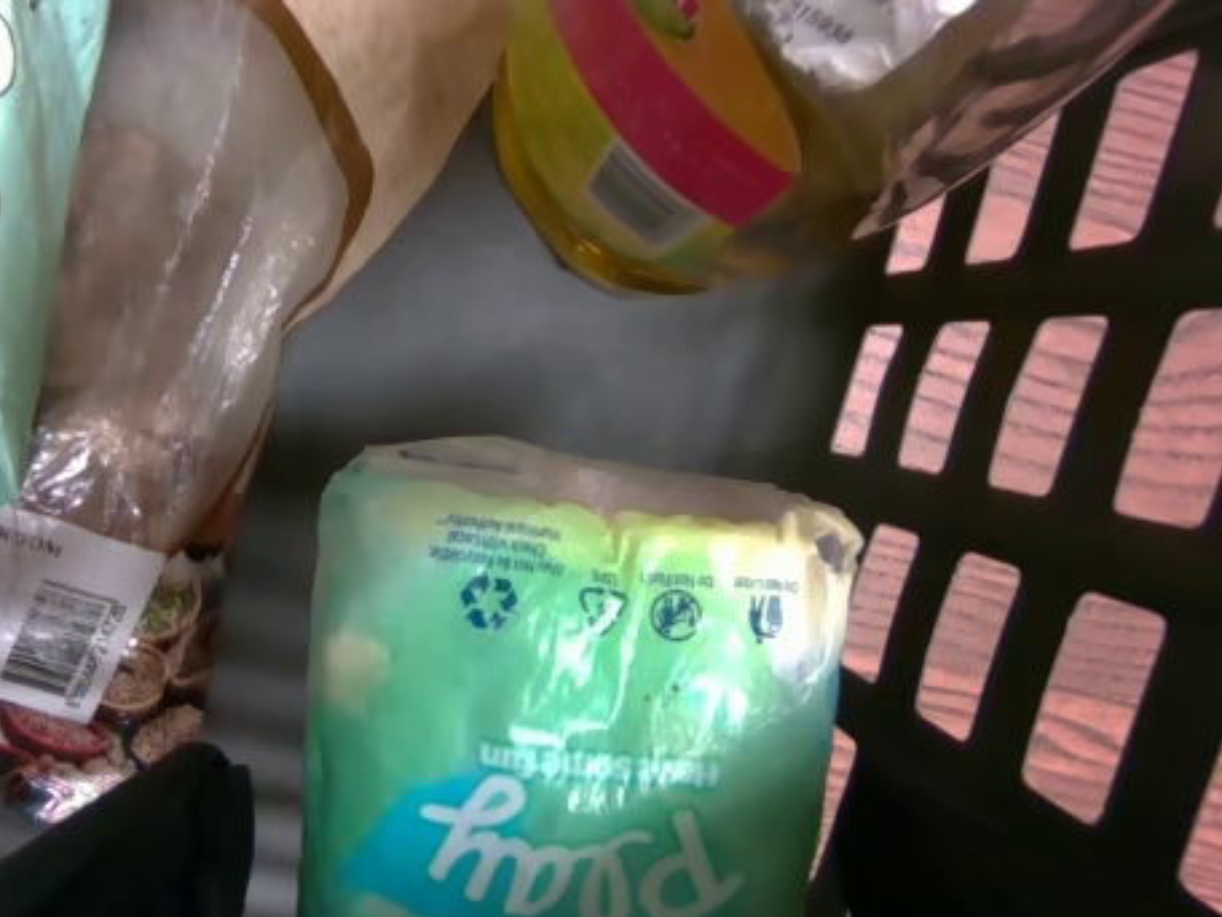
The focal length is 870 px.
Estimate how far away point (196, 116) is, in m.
0.141
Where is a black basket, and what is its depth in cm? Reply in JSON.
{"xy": [1014, 862], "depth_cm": 6.8}
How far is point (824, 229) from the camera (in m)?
0.108
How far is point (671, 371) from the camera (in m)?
0.187
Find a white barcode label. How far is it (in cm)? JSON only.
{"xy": [633, 197], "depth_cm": 12.3}
